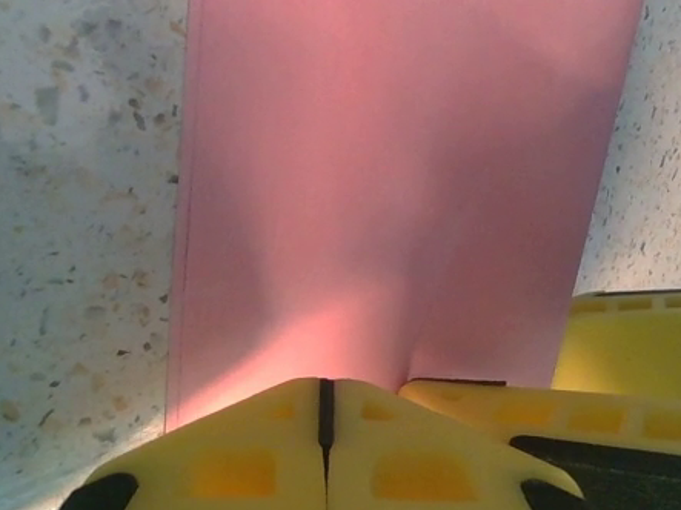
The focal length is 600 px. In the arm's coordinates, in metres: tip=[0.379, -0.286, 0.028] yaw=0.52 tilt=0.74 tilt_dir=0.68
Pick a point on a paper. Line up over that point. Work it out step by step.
Paper: pixel (398, 128)
Where the gripper would land: (270, 365)
Gap right in the image ~ 0.025 m
Gap up in the image ~ 0.038 m
Image right, in the arm's axes = (cos(yaw), sin(yaw)) = (cos(0.52), sin(0.52)) = (0.868, 0.497)
Image up, in the arm's axes = (-sin(yaw), cos(yaw)) = (-0.497, 0.868)
Move = gap right * image right + gap up * image up = 0.025 * (0.868, 0.497) + 0.038 * (-0.497, 0.868) = (0.003, 0.045) m
New position = tip + move = (0.379, -0.286) + (0.003, 0.045) = (0.382, -0.241) m
Length of the move = sqrt(0.003**2 + 0.045**2) = 0.045 m
Already lined up (within 0.02 m)? 0.045 >= 0.02, so no
